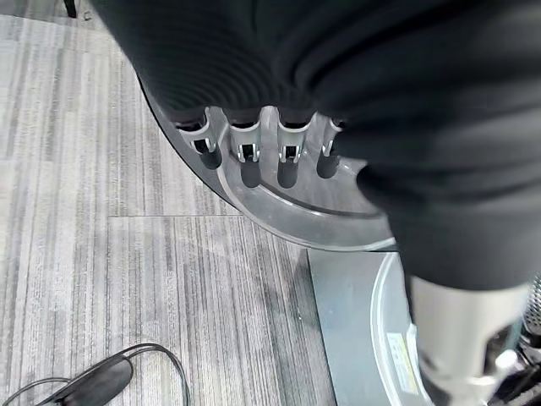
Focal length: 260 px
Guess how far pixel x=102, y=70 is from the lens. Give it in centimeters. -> Looks like 62.4 cm.
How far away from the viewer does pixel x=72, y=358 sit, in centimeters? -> 46.6 cm.
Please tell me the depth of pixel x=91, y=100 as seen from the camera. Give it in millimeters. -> It's roughly 598 mm from the lens.
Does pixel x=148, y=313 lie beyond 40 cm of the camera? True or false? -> True.
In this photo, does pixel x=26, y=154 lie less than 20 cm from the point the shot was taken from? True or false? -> False.
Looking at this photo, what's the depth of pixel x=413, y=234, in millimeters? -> Looks like 71 mm.
